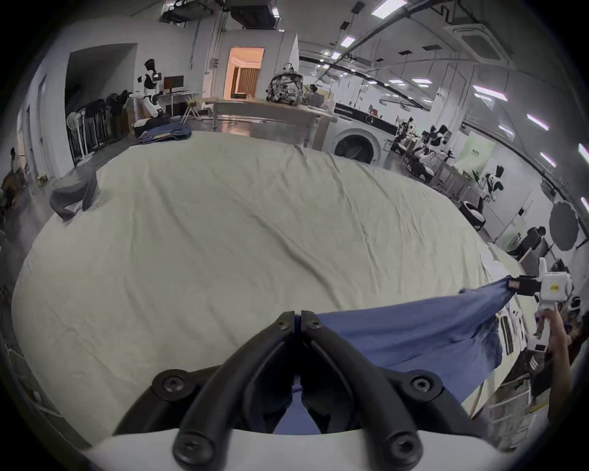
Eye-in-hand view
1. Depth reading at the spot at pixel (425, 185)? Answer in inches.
36.6
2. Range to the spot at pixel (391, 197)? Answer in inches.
23.7
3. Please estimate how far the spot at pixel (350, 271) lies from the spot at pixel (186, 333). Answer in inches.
11.4
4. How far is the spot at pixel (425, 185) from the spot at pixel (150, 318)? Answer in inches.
54.7
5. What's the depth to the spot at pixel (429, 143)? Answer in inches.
121.8
